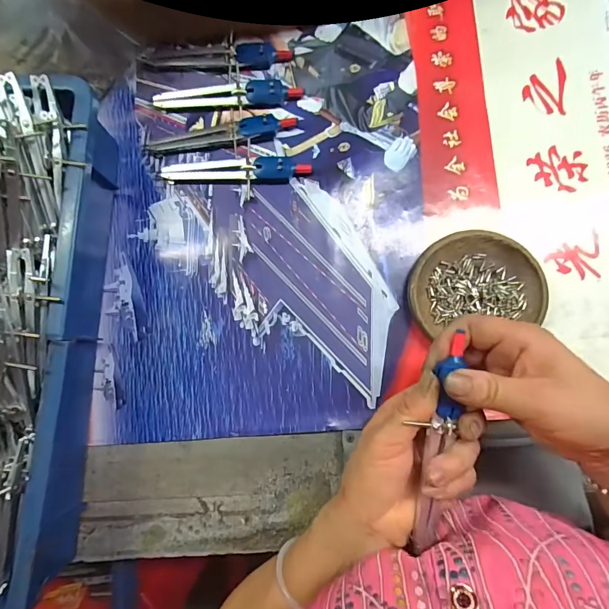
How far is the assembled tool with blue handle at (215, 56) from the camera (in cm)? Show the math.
Edge pixels: (138, 61), (293, 53)
Actual size ≈ 15.5 cm
Apparent size = √((293 - 138)² + (61 - 53)²) = 155 px
Focal length ≈ 380 px
Depth = focal length × actual size / apparent size = 380 × 15.5 / 155 = 38.0 cm
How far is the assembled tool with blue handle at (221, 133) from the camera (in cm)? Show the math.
Edge pixels: (144, 148), (298, 122)
Actual size ≈ 15.3 cm
Apparent size = √((298 - 144)² + (148 - 122)²) = 156 px
Depth = focal length × actual size / apparent size = 380 × 15.3 / 156 = 37.3 cm
